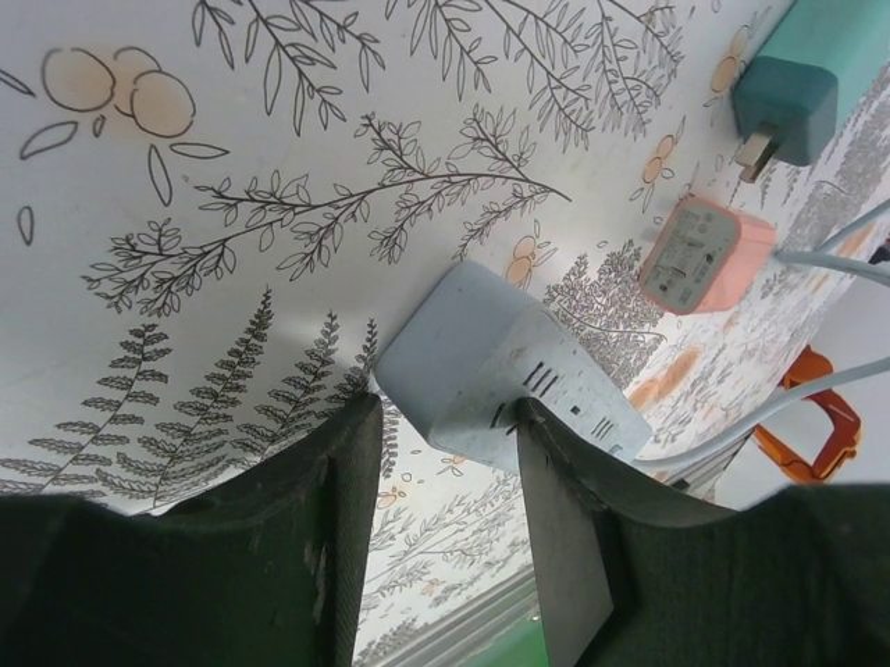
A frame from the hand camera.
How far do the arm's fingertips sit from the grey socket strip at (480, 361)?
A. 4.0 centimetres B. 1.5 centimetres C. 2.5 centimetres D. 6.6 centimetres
C. 2.5 centimetres
